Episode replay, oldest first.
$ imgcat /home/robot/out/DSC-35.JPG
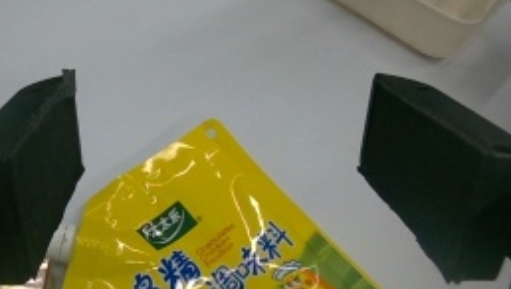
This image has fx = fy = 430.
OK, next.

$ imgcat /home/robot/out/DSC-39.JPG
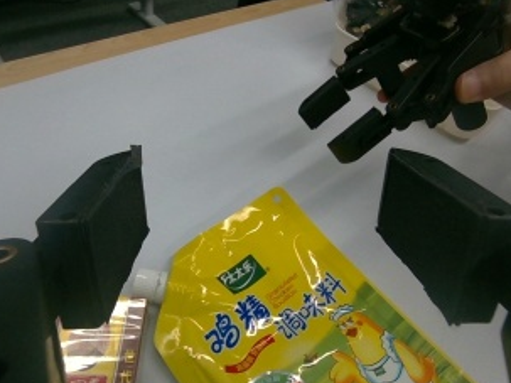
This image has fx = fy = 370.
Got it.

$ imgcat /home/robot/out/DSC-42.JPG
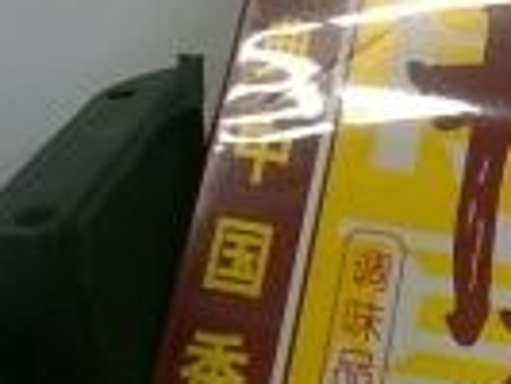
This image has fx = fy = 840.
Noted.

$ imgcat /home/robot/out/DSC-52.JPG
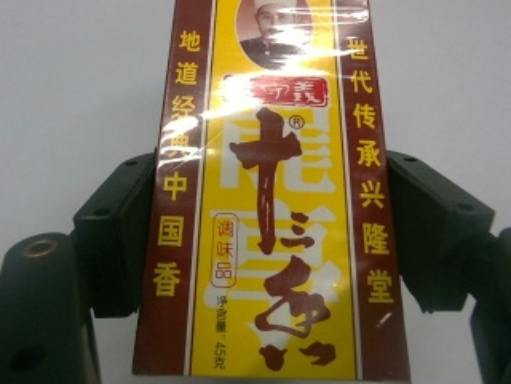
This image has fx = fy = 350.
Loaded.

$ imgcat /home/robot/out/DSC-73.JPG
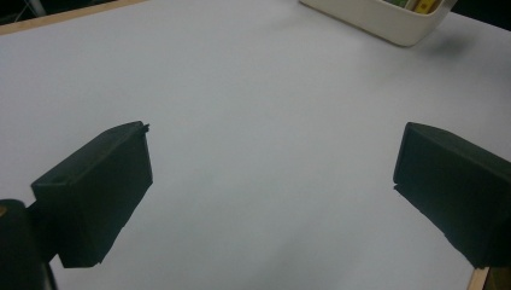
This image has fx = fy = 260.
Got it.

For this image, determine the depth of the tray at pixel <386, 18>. Close to 14.5 inches.
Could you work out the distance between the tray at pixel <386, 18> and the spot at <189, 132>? I get 12.8 inches.
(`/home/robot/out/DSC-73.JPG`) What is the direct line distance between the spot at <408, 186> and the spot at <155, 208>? Straight line: 6.4 inches.
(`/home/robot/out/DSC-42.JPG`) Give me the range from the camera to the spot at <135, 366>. 2.9 inches or so.
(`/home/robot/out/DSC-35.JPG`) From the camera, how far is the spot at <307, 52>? Around 16.1 inches.
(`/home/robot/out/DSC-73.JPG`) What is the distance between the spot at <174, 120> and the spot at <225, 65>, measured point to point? approx 4.2 inches
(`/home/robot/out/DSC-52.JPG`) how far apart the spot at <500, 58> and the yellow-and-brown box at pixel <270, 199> I'd say 7.9 inches.
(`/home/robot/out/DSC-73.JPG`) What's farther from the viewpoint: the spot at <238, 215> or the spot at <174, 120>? The more distant is the spot at <174, 120>.
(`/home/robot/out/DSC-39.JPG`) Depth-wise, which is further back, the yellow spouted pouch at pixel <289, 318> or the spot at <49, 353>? The yellow spouted pouch at pixel <289, 318>, by depth.
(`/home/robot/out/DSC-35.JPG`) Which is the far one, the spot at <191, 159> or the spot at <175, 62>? I think the spot at <175, 62>.
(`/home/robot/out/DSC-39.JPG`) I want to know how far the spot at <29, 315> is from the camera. About 2.2 inches from the camera.
